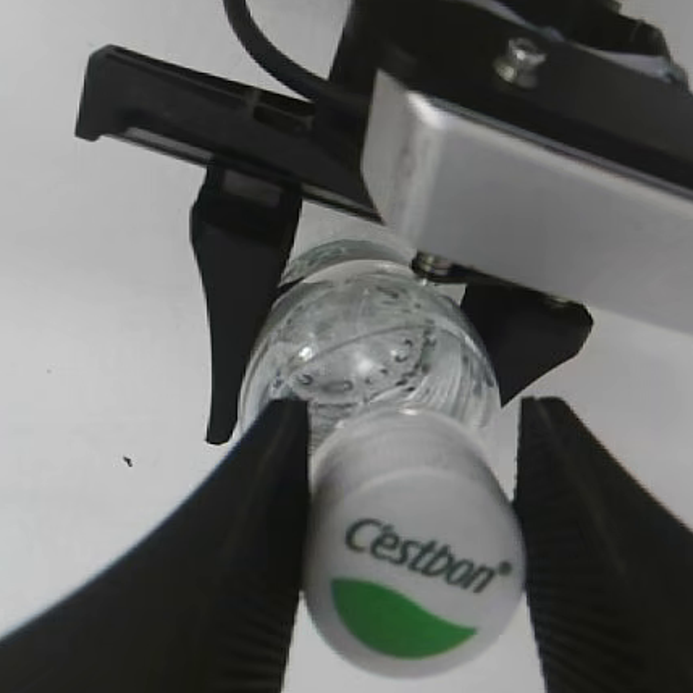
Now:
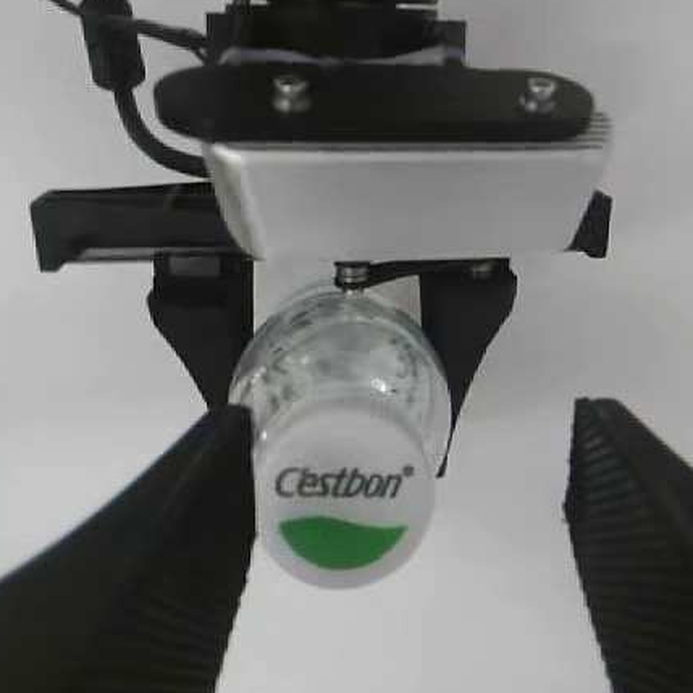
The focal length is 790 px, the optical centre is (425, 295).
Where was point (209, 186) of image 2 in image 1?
[301, 107]
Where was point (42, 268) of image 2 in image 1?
[78, 133]
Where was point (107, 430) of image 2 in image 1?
[65, 316]
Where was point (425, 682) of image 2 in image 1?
[309, 683]
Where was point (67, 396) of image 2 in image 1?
[33, 264]
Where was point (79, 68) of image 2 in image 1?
out of view
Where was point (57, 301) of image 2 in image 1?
[59, 157]
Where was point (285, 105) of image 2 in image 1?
[509, 75]
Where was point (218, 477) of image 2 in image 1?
on the gripper
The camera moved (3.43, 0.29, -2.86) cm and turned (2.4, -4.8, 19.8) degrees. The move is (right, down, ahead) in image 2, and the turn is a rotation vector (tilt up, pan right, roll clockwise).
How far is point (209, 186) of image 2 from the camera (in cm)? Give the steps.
Match in image 1: (301, 107)
Lens distortion: small
Without the rotation = (301, 107) rotated by (-2.4, 4.8, -19.8) degrees = (318, 184)
Disparity in x = 318 - 209 = 109 px
Pixels from centre = 318 - 425 = -107 px
Depth = (focal length · move right - pixels from centre · move ahead) / disparity = (790 · 3.43 - (-107) · (-2.86)) / 109 = (2709.7 - 306.02) / 109 = 2403.68 / 109 = 22.1 cm
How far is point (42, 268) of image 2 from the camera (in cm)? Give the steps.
Match in image 1: (78, 133)
Lens distortion: small
Without the rotation = (78, 133) rotated by (-2.4, 4.8, -19.8) degrees = (127, 282)
Disparity in x = 127 - 42 = 85 px
Pixels from centre = 127 - 425 = -298 px
Depth = (focal length · move right - pixels from centre · move ahead) / disparity = (790 · 3.43 - (-298) · (-2.86)) / 85 = (2709.7 - 852.28) / 85 = 1857.42 / 85 = 21.9 cm
